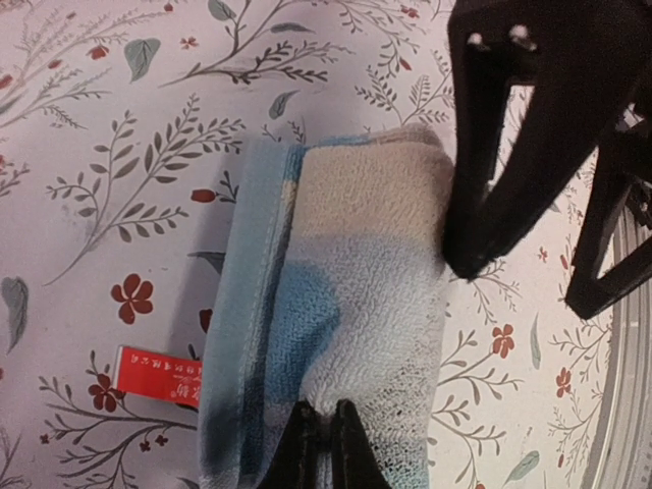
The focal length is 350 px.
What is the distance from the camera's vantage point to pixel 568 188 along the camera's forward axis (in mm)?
226

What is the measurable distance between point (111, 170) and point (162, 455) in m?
0.110

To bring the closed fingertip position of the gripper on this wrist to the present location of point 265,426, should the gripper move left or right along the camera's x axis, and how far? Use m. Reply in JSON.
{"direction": "left", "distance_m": 0.018}

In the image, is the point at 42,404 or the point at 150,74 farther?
the point at 150,74

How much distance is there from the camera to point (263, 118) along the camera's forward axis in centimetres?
15.3

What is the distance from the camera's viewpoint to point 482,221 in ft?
0.263

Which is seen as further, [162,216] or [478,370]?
[478,370]

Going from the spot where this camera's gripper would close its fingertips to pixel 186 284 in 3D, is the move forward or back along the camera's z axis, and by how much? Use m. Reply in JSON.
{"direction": "forward", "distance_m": 0.024}

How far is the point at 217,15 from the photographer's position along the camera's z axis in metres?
0.168

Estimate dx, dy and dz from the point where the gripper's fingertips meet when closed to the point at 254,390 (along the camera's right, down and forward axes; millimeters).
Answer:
(-22, -5, 6)

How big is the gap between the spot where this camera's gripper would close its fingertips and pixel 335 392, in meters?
0.016

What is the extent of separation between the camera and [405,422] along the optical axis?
3.55 inches

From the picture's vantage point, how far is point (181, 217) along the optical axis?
12.5 cm

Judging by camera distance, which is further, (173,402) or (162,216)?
(162,216)

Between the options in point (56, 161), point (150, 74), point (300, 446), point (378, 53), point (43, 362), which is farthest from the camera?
point (378, 53)

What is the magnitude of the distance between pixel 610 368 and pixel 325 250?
244mm

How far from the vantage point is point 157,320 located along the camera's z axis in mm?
110

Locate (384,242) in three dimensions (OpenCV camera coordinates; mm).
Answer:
(16, 1, 93)

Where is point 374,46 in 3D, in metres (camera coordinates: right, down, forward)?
(0.033, -0.125, 0.200)

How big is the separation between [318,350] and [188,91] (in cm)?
12.9

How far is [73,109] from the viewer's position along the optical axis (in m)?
0.123

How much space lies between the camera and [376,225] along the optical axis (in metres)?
0.095

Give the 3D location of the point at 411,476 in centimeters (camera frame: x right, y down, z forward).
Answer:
(2.7, 7.2, 8.6)

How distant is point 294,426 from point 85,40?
204mm

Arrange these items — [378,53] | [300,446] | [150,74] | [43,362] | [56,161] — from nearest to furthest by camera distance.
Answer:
[300,446] < [43,362] < [56,161] < [150,74] < [378,53]

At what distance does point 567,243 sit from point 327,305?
0.668ft
